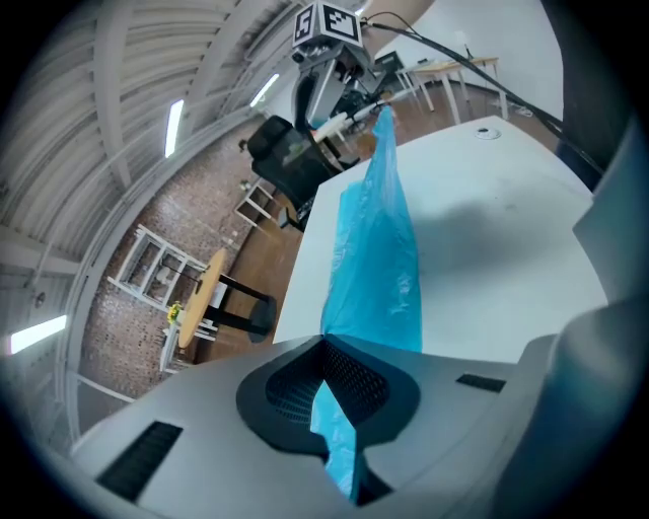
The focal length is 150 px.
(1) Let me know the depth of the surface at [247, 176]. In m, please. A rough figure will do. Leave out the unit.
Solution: 4.0
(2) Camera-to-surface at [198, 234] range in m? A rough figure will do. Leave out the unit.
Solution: 2.8
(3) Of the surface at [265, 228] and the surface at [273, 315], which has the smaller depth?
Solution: surface at [273, 315]
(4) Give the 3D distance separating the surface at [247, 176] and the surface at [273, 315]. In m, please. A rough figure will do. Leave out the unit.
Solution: 4.2
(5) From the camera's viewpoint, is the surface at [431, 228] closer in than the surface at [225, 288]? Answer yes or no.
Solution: Yes
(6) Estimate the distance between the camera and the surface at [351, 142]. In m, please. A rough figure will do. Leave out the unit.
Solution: 2.9
